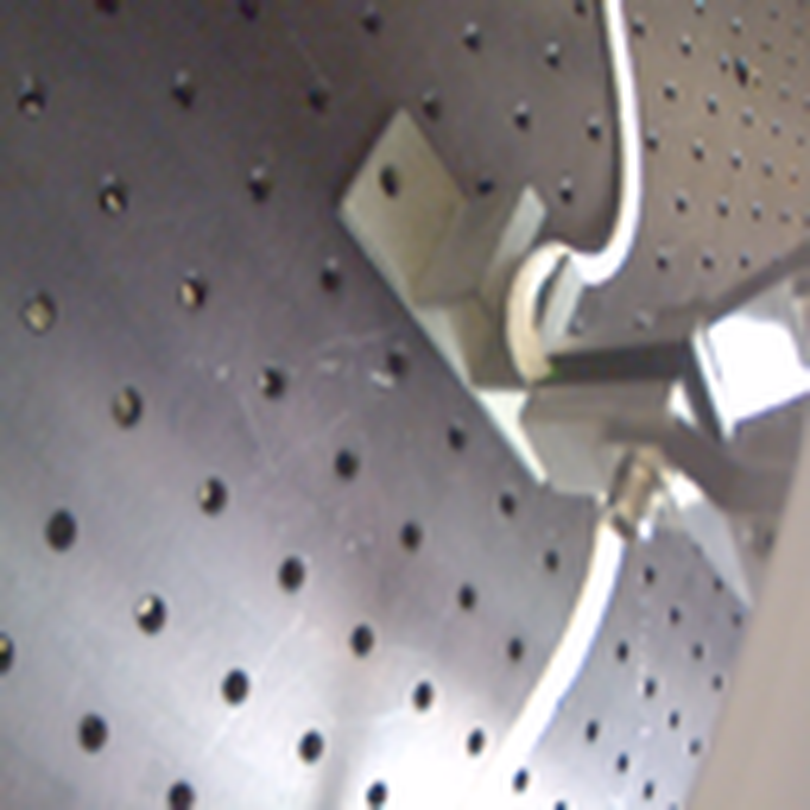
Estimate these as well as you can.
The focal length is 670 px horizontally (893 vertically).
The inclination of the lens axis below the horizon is 57 deg.
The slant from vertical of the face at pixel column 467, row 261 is 2 deg.
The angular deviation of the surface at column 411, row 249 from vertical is 89 deg.
